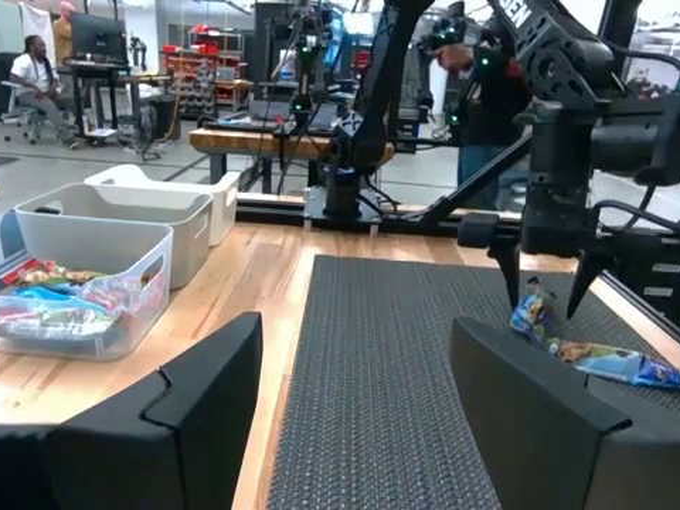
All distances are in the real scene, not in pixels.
How far is pixel (570, 48) away from pixel (218, 418)? No need to be exact. Use a full sentence.
The 3D distance between pixel (570, 48) and pixel (218, 418) comes to 0.48 metres.
Find the distance between pixel (162, 131) and the camera. No need to be exact. Use a full sentence.
The distance from the camera to pixel (162, 131) is 4.53 metres.
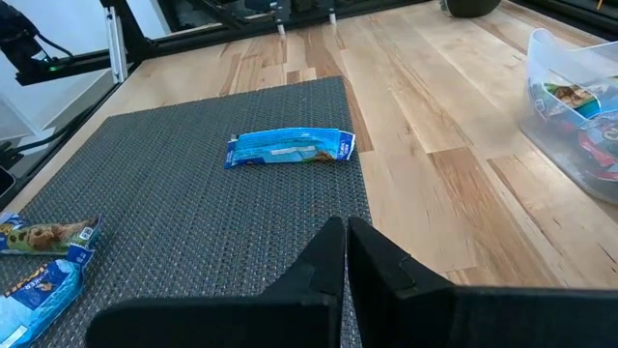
How far is pixel (257, 268) away from pixel (120, 77)? No need to be exact. Use a full sentence.
The 3D distance between pixel (257, 268) and pixel (120, 77) comes to 0.57 metres.
Find the distance between pixel (137, 255) and the camera. No need to be exact. Use a full sentence.
The distance from the camera to pixel (137, 255) is 0.25 metres.
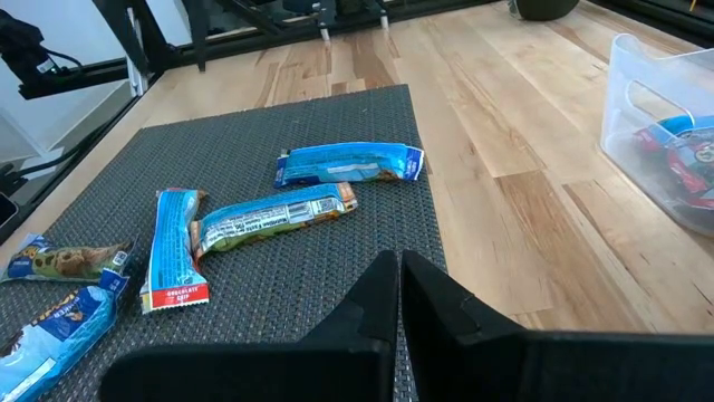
How far is pixel (10, 136) away from pixel (581, 20)? No need to be exact. Use a full sentence.
The 3D distance between pixel (10, 136) and pixel (581, 20) comes to 3.06 metres.
Find the distance between pixel (334, 176) and the camera. No need to be exact. Use a full sentence.
The distance from the camera to pixel (334, 176) is 0.30 metres.
